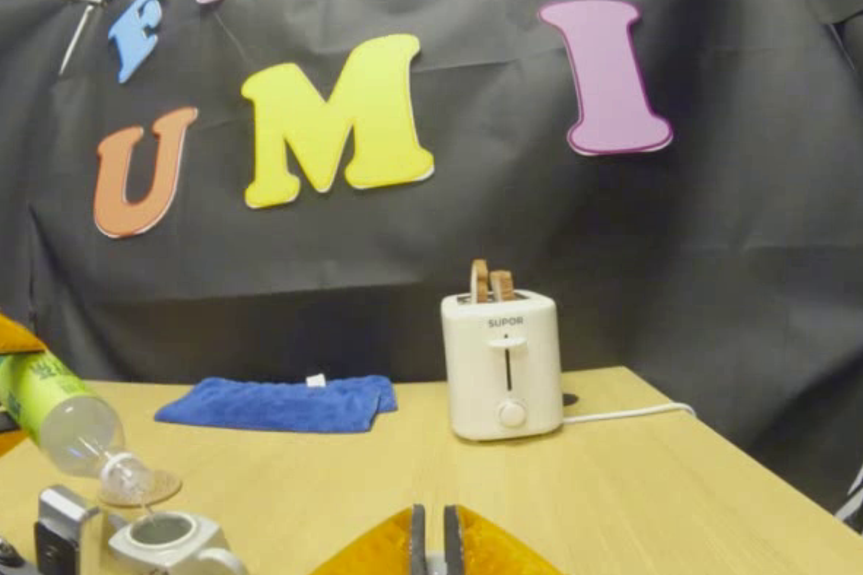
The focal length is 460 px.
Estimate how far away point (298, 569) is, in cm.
25.1
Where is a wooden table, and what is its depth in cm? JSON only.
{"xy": [742, 556], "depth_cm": 19.8}
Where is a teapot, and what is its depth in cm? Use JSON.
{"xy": [175, 549], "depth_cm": 18.4}
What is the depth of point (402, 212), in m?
0.715
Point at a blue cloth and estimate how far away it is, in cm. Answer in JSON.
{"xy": [279, 403], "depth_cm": 62.2}
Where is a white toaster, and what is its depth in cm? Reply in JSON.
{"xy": [503, 364], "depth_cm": 46.6}
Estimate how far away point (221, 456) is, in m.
0.459
